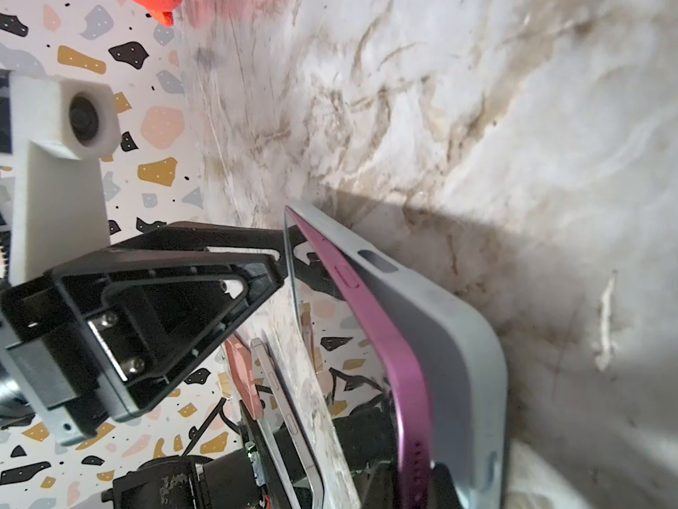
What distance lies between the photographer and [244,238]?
8.85 inches

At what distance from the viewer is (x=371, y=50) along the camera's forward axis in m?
0.128

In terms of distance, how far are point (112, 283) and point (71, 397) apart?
0.145 feet

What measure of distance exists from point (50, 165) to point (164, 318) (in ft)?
0.253

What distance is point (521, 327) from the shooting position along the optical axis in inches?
3.41

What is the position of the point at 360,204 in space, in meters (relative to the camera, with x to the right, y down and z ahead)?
(0.010, -0.018, 0.153)

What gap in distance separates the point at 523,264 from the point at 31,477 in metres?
0.890

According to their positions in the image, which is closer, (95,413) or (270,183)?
(95,413)

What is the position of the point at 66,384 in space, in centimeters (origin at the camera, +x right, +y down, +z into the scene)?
(-10.3, 4.7, 17.5)

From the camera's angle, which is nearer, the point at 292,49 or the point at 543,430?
the point at 543,430

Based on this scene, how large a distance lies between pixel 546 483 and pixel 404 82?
0.354 feet

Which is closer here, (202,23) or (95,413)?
(95,413)

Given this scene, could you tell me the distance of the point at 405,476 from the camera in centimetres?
8.0

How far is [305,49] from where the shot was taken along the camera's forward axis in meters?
0.178

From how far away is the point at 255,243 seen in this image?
0.734 feet

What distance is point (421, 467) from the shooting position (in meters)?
0.080

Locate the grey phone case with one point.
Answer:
(450, 333)

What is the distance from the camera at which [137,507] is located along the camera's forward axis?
0.428 meters
